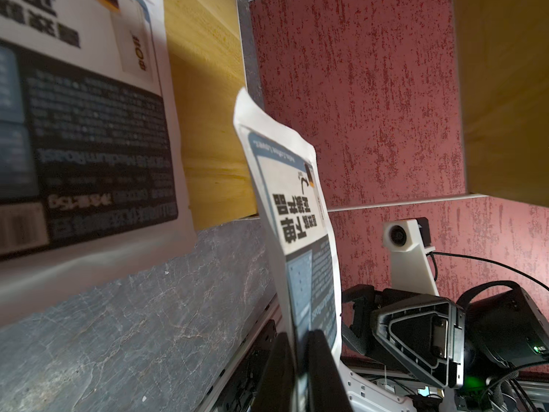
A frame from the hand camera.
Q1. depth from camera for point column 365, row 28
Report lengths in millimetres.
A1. 564 millimetres

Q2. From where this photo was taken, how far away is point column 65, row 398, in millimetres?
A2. 228 millimetres

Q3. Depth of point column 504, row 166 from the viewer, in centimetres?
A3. 10.9 centimetres

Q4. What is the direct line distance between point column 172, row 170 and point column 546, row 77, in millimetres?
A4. 158 millimetres

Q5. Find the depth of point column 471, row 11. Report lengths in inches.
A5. 5.0 inches

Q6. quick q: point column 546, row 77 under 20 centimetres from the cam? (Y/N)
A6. Y

